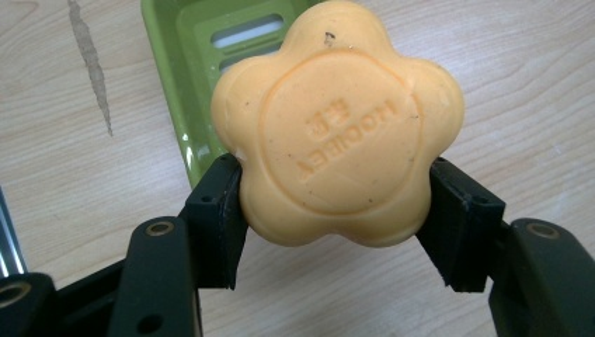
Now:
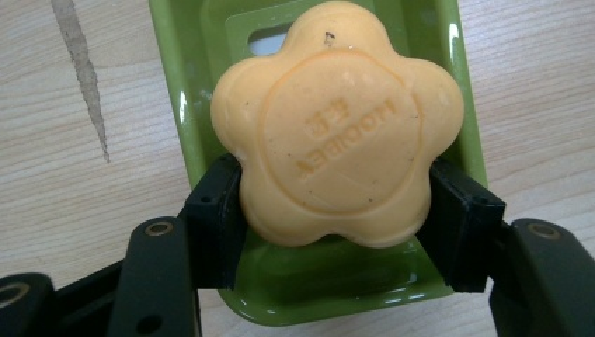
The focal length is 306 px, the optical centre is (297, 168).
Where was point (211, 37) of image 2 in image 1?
[184, 35]
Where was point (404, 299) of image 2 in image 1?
moved
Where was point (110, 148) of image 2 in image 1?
[113, 125]
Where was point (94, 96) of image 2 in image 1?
[102, 89]
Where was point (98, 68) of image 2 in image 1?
[105, 69]
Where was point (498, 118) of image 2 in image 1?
hidden
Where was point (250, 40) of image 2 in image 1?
[212, 40]
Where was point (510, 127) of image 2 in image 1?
hidden
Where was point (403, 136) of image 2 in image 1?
moved
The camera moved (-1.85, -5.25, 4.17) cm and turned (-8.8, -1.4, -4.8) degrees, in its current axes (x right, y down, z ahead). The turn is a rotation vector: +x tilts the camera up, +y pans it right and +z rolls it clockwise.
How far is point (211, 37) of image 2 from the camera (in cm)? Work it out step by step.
Match in image 1: (184, 35)
Lens distortion: small
With the camera's turn undone = (184, 35) rotated by (8.8, 1.4, 4.8) degrees = (197, -34)
Parallax in y = -34 − 37 = -71 px
Pixels from centre = -34 − 168 = -202 px
Depth = (focal length × move down − pixels from centre × move ahead) ÷ parallax = (306 × (-5.25) − (-202) × 4.17) ÷ (-71) = (-1606.5 − (-842.34)) ÷ (-71) = -764.16 ÷ (-71) = 10.8 cm
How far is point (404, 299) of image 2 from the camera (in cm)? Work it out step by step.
Match in image 1: it moved, so can't triangulate
Estimated depth ≈ 9.7 cm
